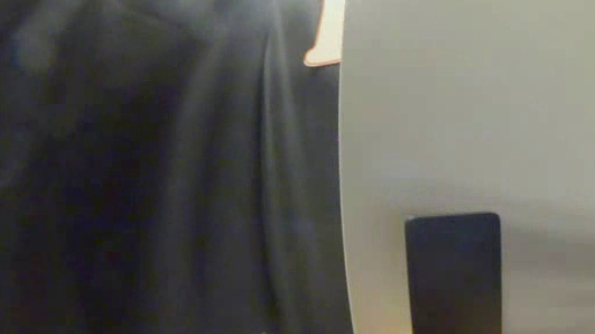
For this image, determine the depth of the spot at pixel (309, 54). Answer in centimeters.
91.6cm

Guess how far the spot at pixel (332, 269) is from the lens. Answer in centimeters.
83.4cm

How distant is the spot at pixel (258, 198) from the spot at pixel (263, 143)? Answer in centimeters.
15.6cm

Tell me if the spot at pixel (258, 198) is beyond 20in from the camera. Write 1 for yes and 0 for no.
1

